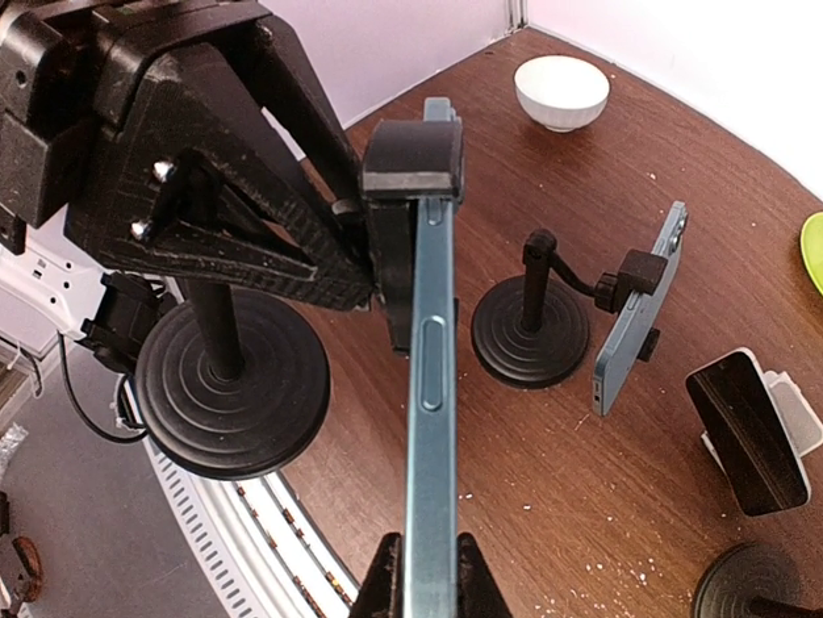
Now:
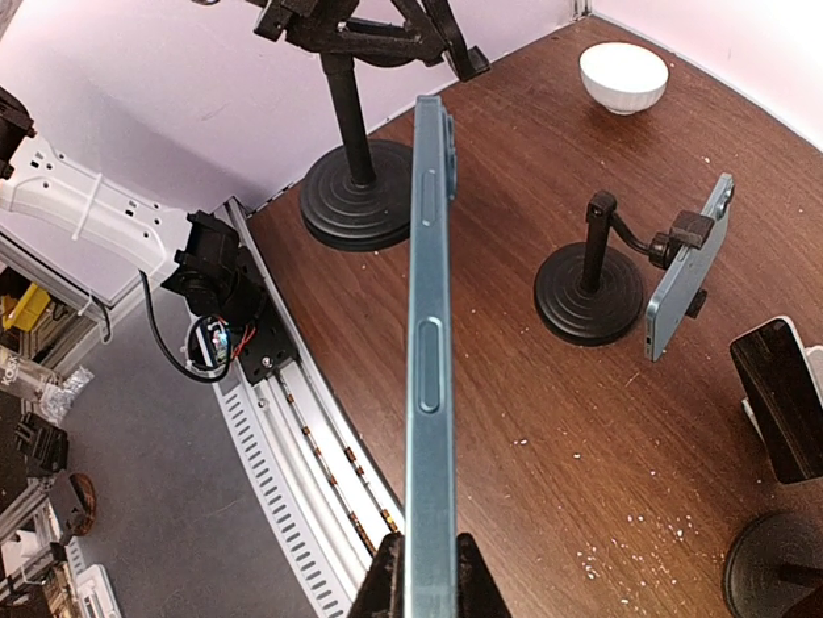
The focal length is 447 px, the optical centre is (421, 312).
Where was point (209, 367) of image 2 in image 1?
[139, 424]
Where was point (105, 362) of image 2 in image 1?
[38, 418]
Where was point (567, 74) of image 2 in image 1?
[501, 91]
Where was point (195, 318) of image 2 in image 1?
[120, 375]
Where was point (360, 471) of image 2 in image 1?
[300, 533]
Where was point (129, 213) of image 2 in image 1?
[37, 274]
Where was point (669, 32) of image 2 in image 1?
[609, 42]
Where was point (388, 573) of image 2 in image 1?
on the gripper
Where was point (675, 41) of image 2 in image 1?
[615, 51]
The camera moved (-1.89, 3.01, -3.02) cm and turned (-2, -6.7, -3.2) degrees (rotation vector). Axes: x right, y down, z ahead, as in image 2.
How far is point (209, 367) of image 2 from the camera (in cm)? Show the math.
Same point in image 1: (139, 424)
Lens distortion: too large to triangulate
Depth ≈ 50.4 cm
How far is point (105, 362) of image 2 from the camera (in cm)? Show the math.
Same point in image 1: (38, 418)
Lens distortion: too large to triangulate
Depth ≈ 56.8 cm
